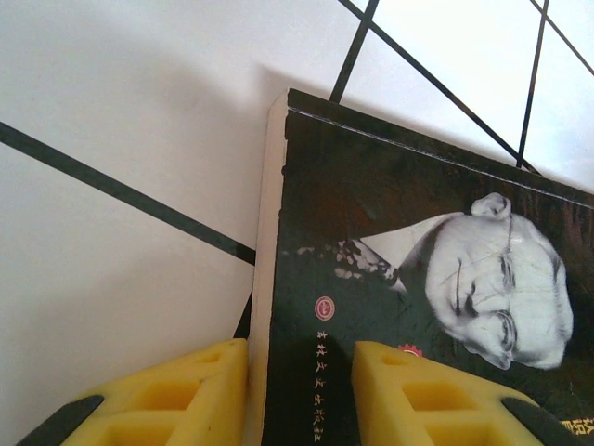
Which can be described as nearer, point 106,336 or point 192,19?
point 106,336

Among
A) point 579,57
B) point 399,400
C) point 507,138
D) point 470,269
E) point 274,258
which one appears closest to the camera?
point 399,400

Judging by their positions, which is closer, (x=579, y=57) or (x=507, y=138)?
(x=507, y=138)

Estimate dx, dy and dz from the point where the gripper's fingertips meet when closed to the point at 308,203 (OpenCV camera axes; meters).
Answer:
(0.002, -0.040, 0.002)

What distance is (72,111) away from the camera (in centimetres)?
8.6

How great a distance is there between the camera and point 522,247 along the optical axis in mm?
136

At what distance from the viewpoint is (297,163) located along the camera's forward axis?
0.097 meters

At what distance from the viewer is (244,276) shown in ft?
0.328

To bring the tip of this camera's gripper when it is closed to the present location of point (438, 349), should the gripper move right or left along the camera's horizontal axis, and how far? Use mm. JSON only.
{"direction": "right", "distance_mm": 41}

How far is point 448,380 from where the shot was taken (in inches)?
2.77

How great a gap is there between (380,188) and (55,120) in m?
0.085

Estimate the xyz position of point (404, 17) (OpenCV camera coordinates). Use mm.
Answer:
(44, -85, 148)

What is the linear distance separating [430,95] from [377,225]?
0.075 meters

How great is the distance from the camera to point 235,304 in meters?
0.098

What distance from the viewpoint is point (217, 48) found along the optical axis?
106 millimetres

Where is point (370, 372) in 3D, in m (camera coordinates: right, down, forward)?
(0.016, 0.031, 0.077)

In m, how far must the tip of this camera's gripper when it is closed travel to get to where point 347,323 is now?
0.015

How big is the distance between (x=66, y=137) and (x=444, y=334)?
0.376 feet

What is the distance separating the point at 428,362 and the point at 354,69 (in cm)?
10.0

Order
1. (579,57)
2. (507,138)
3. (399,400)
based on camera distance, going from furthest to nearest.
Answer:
(579,57)
(507,138)
(399,400)

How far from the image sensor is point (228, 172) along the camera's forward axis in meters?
0.102

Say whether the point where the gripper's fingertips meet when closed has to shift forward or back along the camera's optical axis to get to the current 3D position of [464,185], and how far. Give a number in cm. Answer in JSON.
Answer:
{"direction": "forward", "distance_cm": 3.3}

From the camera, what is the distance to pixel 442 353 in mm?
109

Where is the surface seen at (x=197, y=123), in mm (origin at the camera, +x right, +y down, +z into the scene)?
(-27, -28, 100)

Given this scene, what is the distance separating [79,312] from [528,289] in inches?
5.63

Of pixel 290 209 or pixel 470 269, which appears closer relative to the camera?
pixel 290 209

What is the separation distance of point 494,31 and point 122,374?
0.694ft
